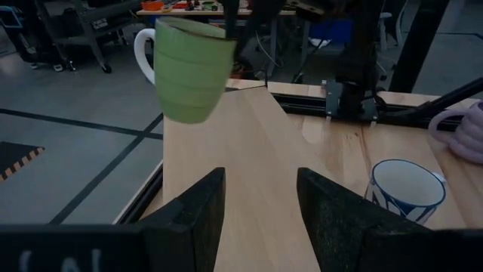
(1) Which way and how far, horizontally and vertically, to line the fingers up with the blue mug near (404,190)?
(a) 202mm right / 117mm up (b) 202mm left / 117mm down (c) 202mm left / 117mm up (d) 202mm right / 117mm down
Solution: (d)
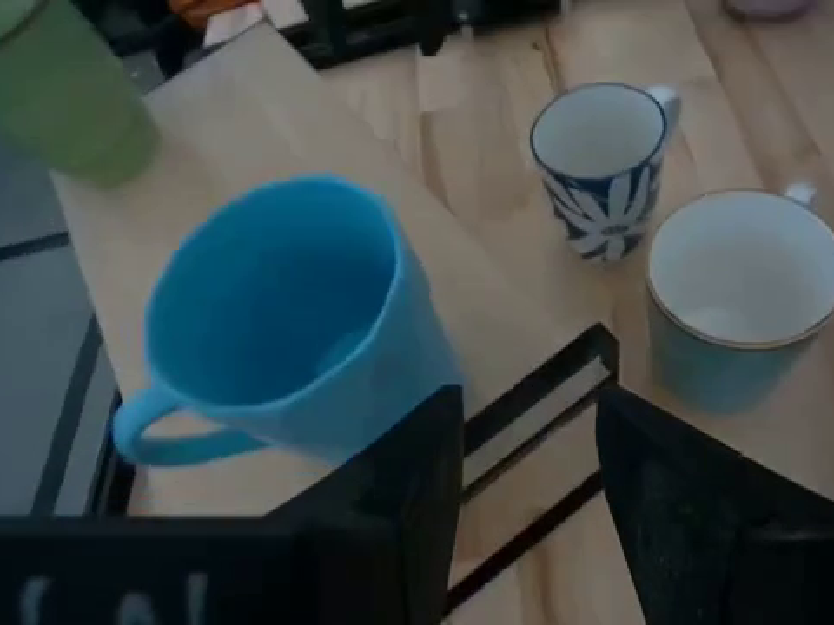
(2) Which way and how far, horizontally and vertically, to line the fingers up with the green mug near (26,70)?
(a) 269mm right / 79mm down (b) 269mm left / 79mm up (c) 269mm left / 79mm down (d) 269mm right / 79mm up
Solution: (b)
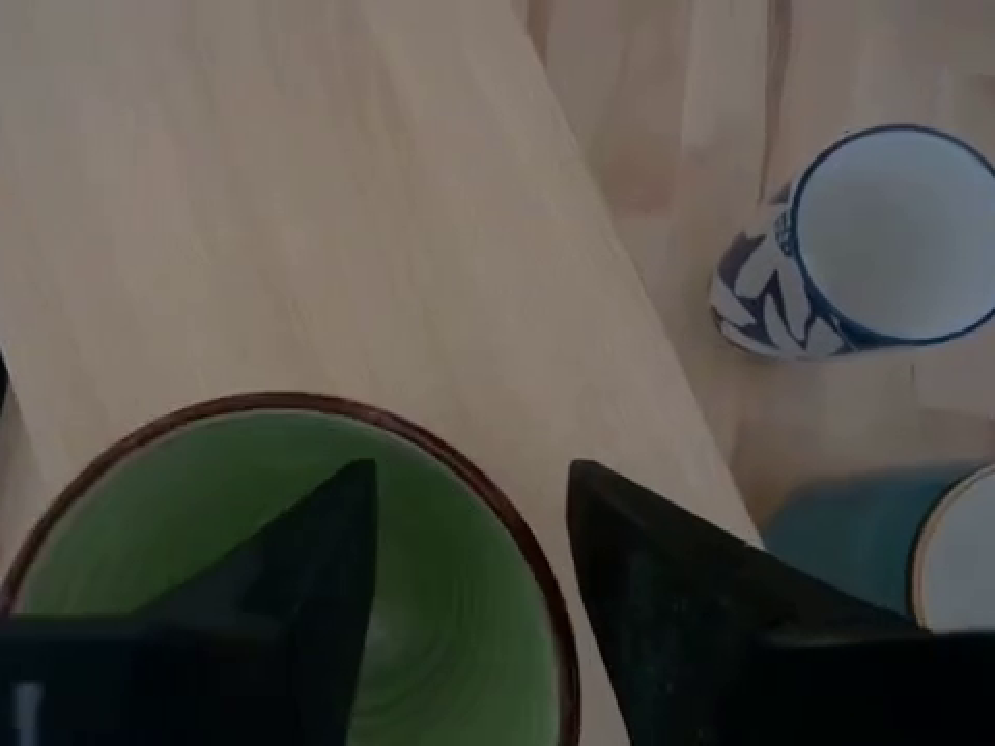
(3) Which way and how far, horizontally and vertically, to line the fingers up with the mug near (871,266)?
(a) 157mm left / 10mm up (b) 157mm right / 10mm up
Solution: (b)
